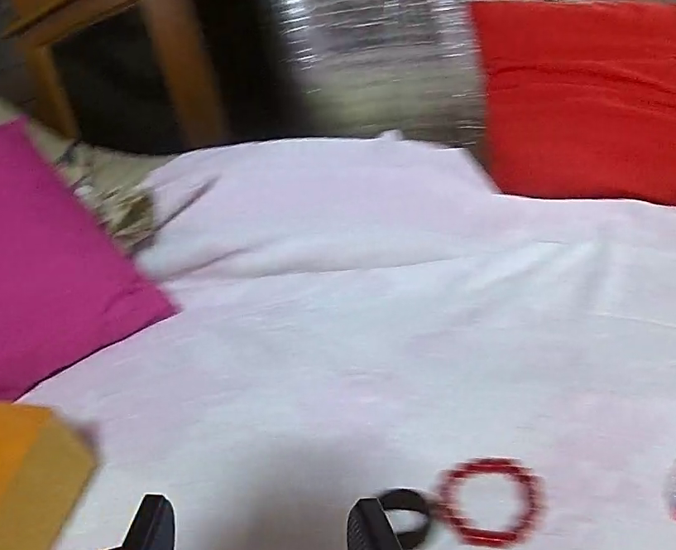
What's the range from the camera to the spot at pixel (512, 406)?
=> ~32.4 cm.
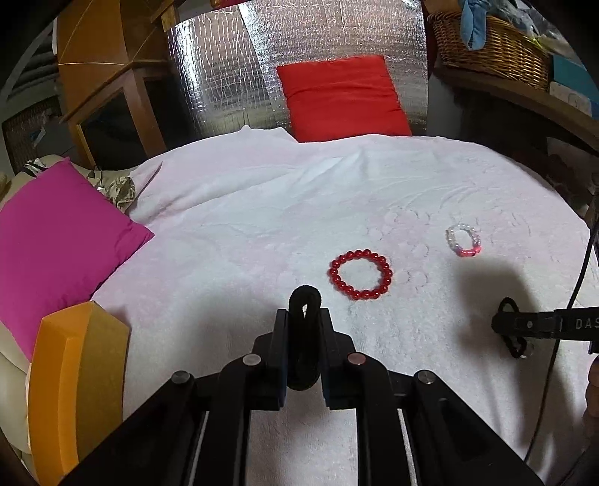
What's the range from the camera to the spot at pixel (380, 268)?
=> ~22.9 cm.
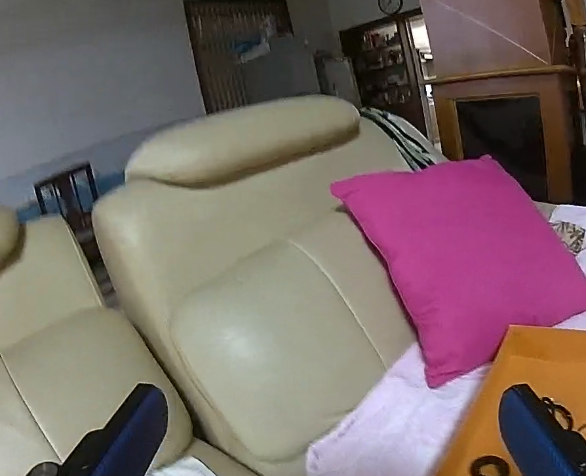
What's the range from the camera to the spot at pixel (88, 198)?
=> ~220.3 cm.
